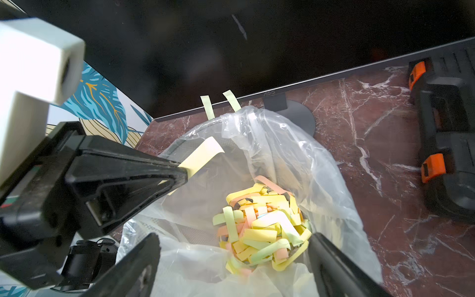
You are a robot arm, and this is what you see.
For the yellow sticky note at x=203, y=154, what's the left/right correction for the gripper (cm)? Left by 3 centimetres
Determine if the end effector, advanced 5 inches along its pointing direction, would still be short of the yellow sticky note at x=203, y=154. No
